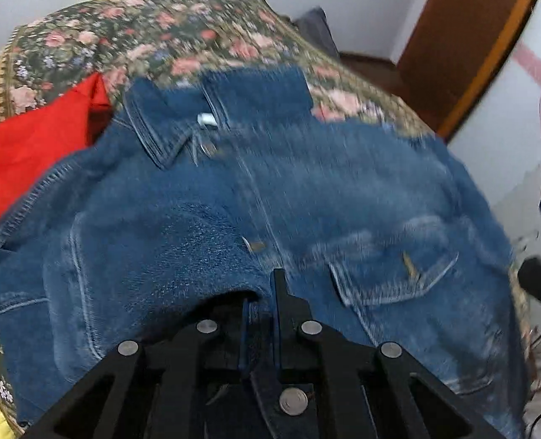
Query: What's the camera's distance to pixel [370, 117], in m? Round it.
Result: 0.32
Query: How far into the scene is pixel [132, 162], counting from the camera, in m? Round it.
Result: 0.21
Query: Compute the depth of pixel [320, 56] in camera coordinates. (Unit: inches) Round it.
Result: 19
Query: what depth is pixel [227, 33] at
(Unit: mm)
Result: 395
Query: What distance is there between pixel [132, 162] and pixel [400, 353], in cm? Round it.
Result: 24
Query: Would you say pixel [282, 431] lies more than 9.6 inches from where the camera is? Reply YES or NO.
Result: NO
